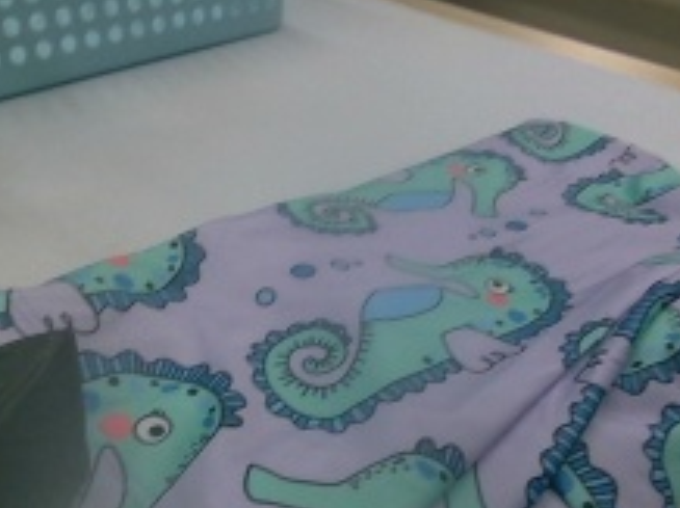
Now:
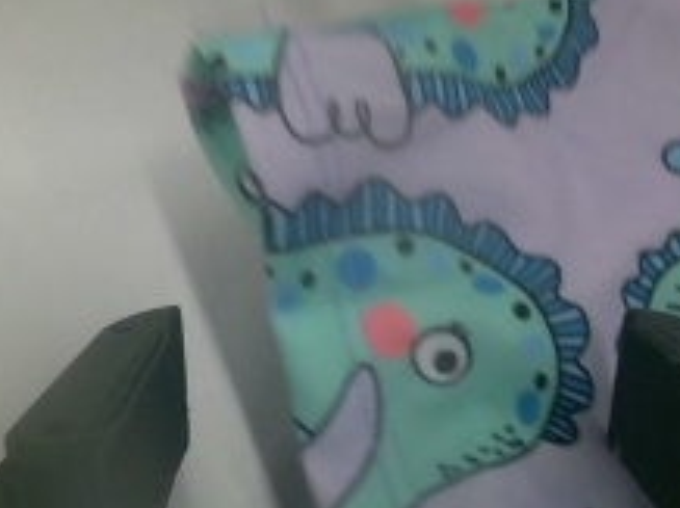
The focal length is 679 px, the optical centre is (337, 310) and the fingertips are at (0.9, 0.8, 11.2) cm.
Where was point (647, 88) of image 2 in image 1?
[239, 271]
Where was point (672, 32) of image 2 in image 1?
[247, 241]
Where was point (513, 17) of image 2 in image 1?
[149, 256]
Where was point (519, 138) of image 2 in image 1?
[168, 313]
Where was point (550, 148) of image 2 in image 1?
[188, 313]
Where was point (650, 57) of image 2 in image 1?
[237, 256]
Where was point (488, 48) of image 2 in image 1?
[138, 274]
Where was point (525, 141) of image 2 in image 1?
[173, 314]
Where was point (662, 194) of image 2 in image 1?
[259, 316]
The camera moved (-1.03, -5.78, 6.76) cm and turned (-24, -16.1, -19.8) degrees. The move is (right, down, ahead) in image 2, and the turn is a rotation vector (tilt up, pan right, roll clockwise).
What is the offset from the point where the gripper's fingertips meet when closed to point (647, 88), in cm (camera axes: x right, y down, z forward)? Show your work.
In image 1: (239, 271)
Lens distortion: small
With the camera's turn undone = (239, 271) rotated by (24, 16.1, 19.8) degrees = (506, -38)
Parallax in x = 506 − 647 = -141 px
Pixels from centre = 506 − 337 = 169 px
Depth = (focal length × move right − pixels from centre × move ahead) ÷ parallax = (679 × (-1.03) − 169 × 6.76) ÷ (-141) = (-699.37 − 1142.44) ÷ (-141) = -1841.81 ÷ (-141) = 13.1 cm
Right of the camera = (x − centre x) × depth ÷ focal length = (647 − 337) × 13.1 ÷ 679 = 6.0 cm
Down from the camera = (y − centre y) × depth ÷ focal length = (88 − 310) × 13.1 ÷ 679 = -4.3 cm
From the fingertips = (right, down, depth) − fingertips = (6.0, -4.3, 13.1) − (0.9, 0.8, 11.2) = (5.1, -5.1, 1.9) cm
Would closing now pinch that exact spot? no
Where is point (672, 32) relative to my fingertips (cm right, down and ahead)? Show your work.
In image 1: (247, 241)
Lens distortion: small
With the camera's turn undone = (247, 241) rotated by (24, 16.1, 19.8) degrees = (528, -73)
Parallax in x = 528 − 672 = -144 px
Pixels from centre = 528 − 337 = 191 px
Depth = (focal length × move right − pixels from centre × move ahead) ÷ parallax = (679 × (-1.03) − 191 × 6.76) ÷ (-144) = (-699.37 − 1291.16) ÷ (-144) = -1990.53 ÷ (-144) = 13.8 cm
Right of the camera = (x − centre x) × depth ÷ focal length = (672 − 337) × 13.8 ÷ 679 = 6.8 cm
Down from the camera = (y − centre y) × depth ÷ focal length = (32 − 310) × 13.8 ÷ 679 = -5.7 cm
From the fingertips = (right, down, depth) − fingertips = (6.8, -5.7, 13.8) − (0.9, 0.8, 11.2) = (5.9, -6.5, 2.6) cm
Would closing now pinch that exact spot? no
